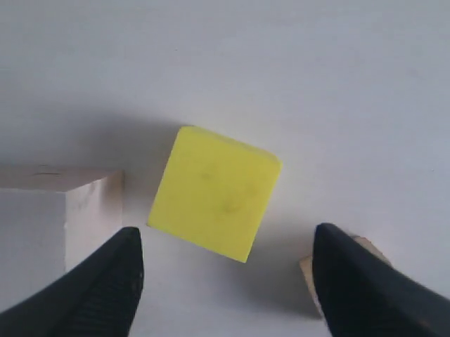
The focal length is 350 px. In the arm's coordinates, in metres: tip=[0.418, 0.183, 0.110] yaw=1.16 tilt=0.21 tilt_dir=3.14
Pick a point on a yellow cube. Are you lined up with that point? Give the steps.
Yellow cube: pixel (218, 182)
Going straight down, the gripper lands at: (235, 195)
Gap right in the image ≈ -0.009 m
Gap up in the image ≈ 0.007 m
Image right, in the arm's axes = (cos(yaw), sin(yaw)) = (cos(1.16), sin(1.16)) = (0.399, 0.917)
Image up, in the arm's axes = (-sin(yaw), cos(yaw)) = (-0.917, 0.399)
Move = gap right × image right + gap up × image up = -0.009 × (0.399, 0.917) + 0.007 × (-0.917, 0.399) = (-0.010, -0.005) m
New position = tip + move = (0.418, 0.183) + (-0.010, -0.005) = (0.408, 0.178) m
Length of the move = √((-0.010)² + (-0.005)²) = 0.011 m
Lined up (within 0.02 m)? 0.011 < 0.02, so yes
